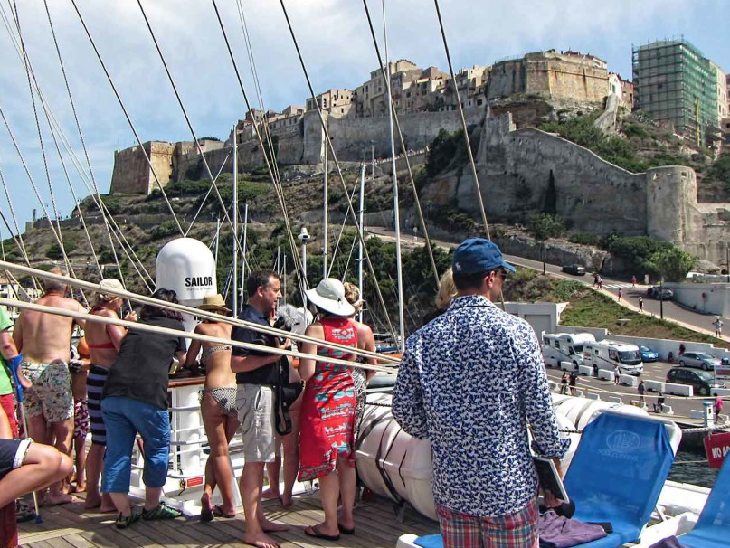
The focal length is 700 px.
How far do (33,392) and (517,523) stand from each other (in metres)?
3.28

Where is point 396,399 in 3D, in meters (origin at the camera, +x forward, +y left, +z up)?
(2.18, -0.10, -0.39)

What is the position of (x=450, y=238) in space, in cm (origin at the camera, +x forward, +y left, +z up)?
(5262, -637, 268)

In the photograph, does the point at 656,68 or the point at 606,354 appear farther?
the point at 656,68

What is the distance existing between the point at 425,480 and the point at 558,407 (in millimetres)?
882

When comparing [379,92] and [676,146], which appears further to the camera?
[379,92]

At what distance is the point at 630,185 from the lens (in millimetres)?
48159

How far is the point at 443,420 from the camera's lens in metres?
2.04

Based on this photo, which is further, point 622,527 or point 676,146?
point 676,146

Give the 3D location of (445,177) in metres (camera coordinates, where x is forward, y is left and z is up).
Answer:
(57.55, -6.60, 7.90)

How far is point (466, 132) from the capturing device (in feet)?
14.4

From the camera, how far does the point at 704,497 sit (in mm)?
3656

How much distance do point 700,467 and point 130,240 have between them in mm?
54504

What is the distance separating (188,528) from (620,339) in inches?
1144

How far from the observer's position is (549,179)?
2055 inches

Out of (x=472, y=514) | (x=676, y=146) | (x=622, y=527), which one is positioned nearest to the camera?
(x=472, y=514)

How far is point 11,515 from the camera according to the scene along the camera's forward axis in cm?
241

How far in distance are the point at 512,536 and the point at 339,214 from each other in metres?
58.3

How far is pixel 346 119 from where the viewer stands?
2871 inches

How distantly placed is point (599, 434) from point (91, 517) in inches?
109

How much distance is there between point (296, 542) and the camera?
3.52m

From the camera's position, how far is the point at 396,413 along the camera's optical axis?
2.20 metres

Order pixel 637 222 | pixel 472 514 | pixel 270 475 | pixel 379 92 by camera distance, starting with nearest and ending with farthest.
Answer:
pixel 472 514
pixel 270 475
pixel 637 222
pixel 379 92
